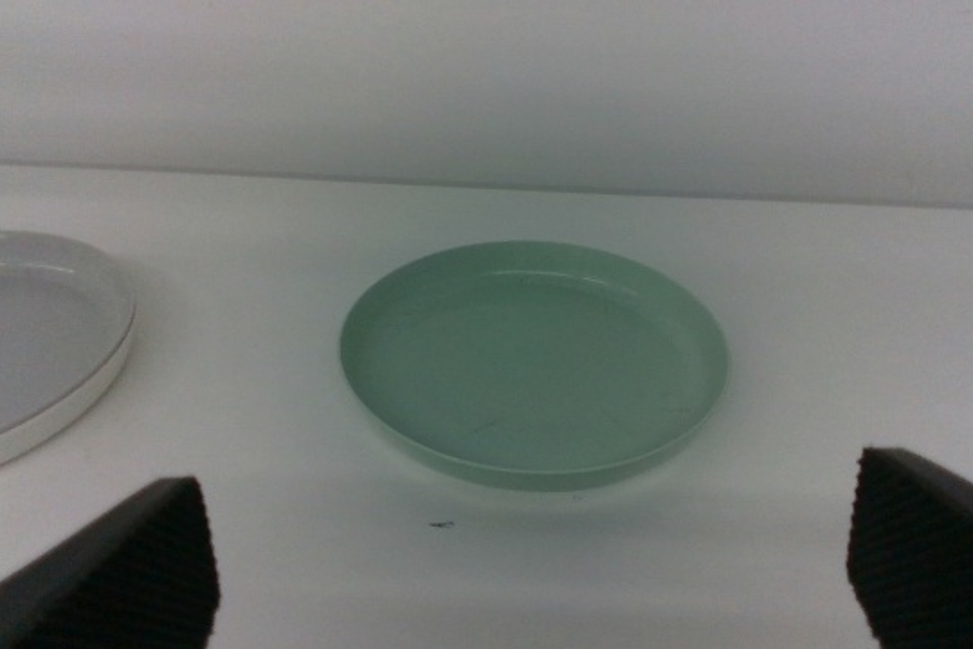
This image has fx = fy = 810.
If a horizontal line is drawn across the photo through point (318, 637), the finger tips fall above it.
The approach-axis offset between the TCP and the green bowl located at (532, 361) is 28 cm.
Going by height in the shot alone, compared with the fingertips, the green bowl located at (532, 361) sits higher.
